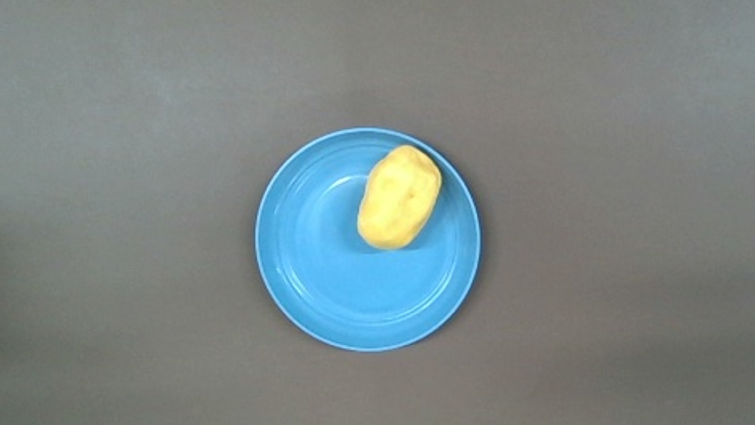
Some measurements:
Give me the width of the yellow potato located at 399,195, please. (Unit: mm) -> 60mm
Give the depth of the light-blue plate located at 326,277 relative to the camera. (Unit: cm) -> 56.7cm
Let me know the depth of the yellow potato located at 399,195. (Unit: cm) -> 51.1cm
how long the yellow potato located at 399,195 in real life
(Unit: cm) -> 9.0cm
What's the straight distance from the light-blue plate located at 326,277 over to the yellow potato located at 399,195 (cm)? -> 11.4cm
